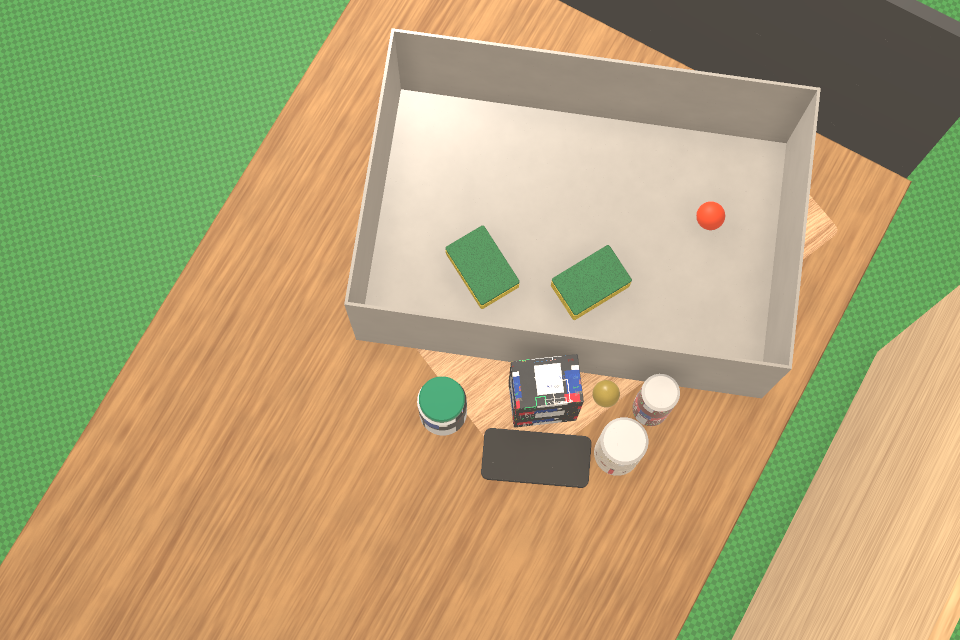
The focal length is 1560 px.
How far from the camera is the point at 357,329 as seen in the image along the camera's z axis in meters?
2.22

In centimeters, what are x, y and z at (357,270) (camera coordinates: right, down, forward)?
(-16.8, -6.8, 213.8)

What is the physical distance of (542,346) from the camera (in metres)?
2.15

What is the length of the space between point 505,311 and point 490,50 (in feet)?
1.26

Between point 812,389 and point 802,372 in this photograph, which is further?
point 812,389

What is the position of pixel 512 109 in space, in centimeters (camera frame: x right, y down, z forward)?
(4.9, -32.1, 236.9)

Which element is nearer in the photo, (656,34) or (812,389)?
(656,34)

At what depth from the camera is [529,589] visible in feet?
7.25

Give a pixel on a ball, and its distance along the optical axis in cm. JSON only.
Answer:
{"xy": [606, 393], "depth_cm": 223.3}

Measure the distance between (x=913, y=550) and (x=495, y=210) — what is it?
2.589 ft

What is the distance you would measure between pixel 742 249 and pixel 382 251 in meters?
0.54

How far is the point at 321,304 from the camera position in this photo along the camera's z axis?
2.30 metres

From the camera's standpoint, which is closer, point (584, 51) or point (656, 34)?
point (584, 51)

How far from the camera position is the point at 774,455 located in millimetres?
3132

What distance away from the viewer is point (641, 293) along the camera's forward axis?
7.562 feet

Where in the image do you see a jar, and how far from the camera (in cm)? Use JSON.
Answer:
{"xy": [442, 405], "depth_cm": 215.1}

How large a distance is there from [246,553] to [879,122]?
3.844 feet

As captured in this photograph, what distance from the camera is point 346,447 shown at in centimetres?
225.4

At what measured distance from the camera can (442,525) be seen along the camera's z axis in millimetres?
2229
